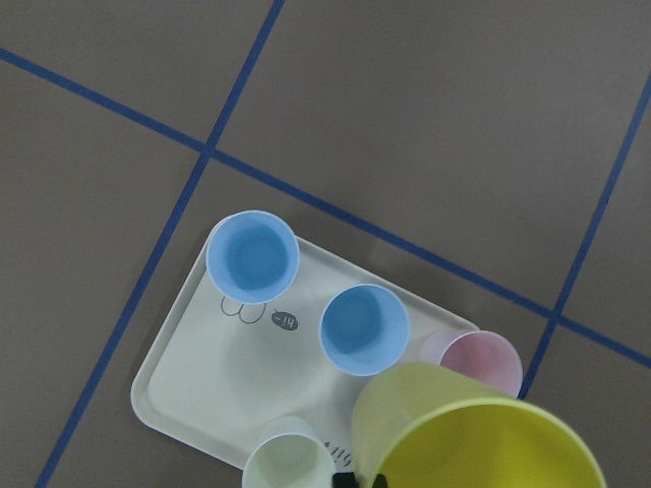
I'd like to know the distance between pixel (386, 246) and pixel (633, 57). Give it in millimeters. Somewhere around 351 mm.
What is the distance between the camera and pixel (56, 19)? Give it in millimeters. It's 463 mm away.
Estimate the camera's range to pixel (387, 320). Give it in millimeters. 441 mm or so.
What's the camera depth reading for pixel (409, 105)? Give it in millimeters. Approximately 495 mm.
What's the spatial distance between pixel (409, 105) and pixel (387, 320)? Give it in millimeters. Estimated: 226 mm.
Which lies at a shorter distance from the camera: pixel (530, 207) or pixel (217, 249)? Pixel (217, 249) is closer.
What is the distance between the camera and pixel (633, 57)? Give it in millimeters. It's about 521 mm away.
